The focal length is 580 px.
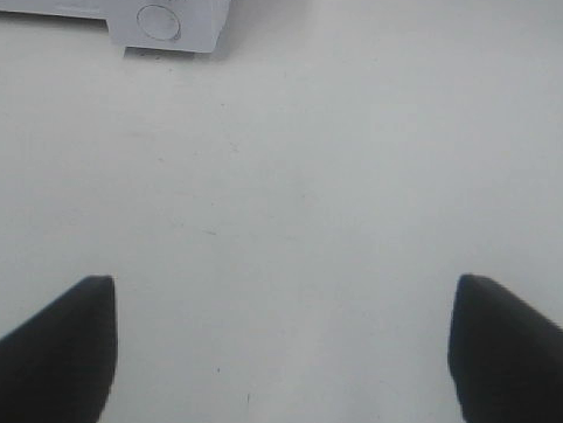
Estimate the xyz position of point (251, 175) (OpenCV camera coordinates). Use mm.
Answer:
(-23, -28, 453)

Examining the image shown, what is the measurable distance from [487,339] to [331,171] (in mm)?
356

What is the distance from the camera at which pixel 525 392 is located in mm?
94

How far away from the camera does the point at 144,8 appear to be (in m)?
0.477

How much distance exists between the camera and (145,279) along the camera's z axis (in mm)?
400

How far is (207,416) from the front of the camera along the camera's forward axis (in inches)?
13.81

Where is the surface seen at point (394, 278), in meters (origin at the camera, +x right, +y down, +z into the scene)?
(0.077, 0.046, 0.404)

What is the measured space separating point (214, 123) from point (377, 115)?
0.140 m

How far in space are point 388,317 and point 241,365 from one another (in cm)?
10.0

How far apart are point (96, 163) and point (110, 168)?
0.043 ft

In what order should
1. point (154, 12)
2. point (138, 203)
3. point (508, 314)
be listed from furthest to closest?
point (154, 12)
point (138, 203)
point (508, 314)

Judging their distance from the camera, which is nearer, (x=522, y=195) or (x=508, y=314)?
(x=508, y=314)

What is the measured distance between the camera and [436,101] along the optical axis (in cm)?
50.6

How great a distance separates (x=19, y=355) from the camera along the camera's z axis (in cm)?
8.6

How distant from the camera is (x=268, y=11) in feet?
1.892

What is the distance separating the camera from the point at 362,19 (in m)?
0.572

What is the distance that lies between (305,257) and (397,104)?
17.7 cm

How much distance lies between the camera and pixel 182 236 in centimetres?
42.0

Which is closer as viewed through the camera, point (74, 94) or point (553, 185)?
point (553, 185)

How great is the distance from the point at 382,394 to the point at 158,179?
0.734ft

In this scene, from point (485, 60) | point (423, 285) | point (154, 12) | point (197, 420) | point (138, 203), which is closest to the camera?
point (197, 420)

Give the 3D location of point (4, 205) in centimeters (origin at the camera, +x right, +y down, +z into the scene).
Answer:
(-20.3, -0.5, 43.3)

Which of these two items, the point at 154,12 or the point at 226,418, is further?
the point at 154,12
